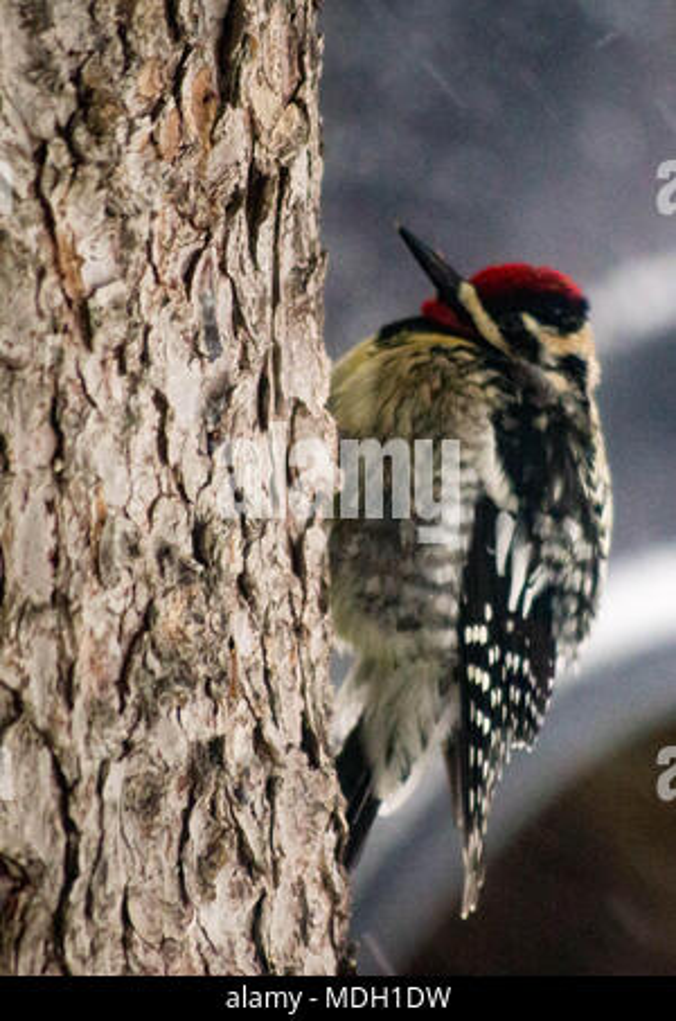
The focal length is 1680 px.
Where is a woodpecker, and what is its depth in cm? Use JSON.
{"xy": [499, 560], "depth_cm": 36.3}
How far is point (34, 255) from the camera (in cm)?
27.1
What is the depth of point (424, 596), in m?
0.365
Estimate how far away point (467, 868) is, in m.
0.355
